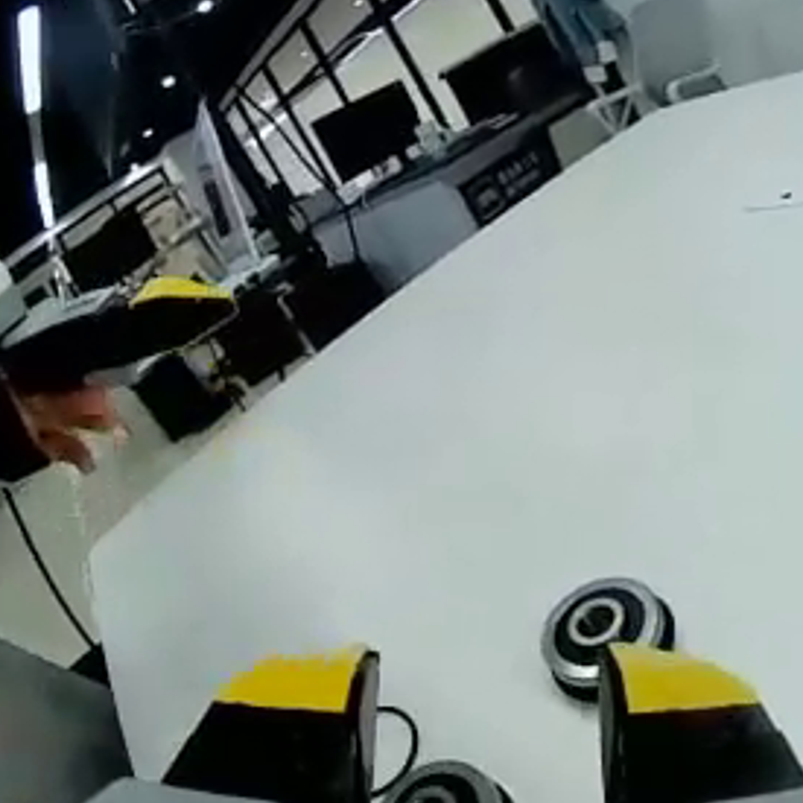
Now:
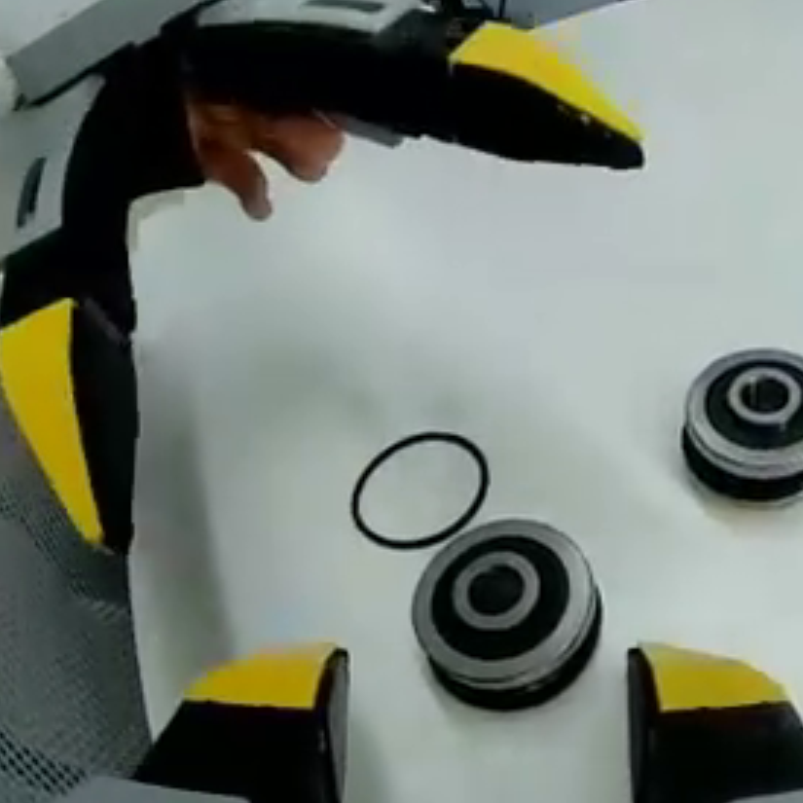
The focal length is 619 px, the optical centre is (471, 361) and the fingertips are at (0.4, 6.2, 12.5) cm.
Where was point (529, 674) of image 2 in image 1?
out of view
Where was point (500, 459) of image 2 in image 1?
[422, 718]
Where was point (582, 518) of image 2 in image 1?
[482, 748]
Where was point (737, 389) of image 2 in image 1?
[574, 624]
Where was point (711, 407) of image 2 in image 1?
[559, 643]
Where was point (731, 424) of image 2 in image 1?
[575, 651]
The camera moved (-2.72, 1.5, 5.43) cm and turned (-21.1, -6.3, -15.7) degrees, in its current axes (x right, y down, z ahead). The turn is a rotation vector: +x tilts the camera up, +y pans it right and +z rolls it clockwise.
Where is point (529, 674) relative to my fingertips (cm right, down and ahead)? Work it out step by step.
In image 1: out of view, so can't triangulate
Depth by eye: about 11.4 cm
Right of the camera: about 1.2 cm
Down from the camera: about 6.4 cm
Offset = (right, down, depth) - fingertips = (1.2, 6.4, 11.4) - (0.4, 6.2, 12.5) = (0.8, 0.2, -1.1) cm
Would the fingertips close on that exact spot? yes
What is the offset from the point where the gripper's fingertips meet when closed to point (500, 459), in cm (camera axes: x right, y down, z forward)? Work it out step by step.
In image 1: (422, 718)
Lens distortion: too large to triangulate
Depth by eye: about 18.1 cm
Right of the camera = (x - centre x) * depth / focal length = (500 - 471) * 18.1 / 619 = 0.8 cm
Down from the camera = (y - centre y) * depth / focal length = (459 - 361) * 18.1 / 619 = 2.9 cm
Offset = (right, down, depth) - fingertips = (0.8, 2.9, 18.1) - (0.4, 6.2, 12.5) = (0.4, -3.3, 5.6) cm
Would the fingertips close on that exact spot? no
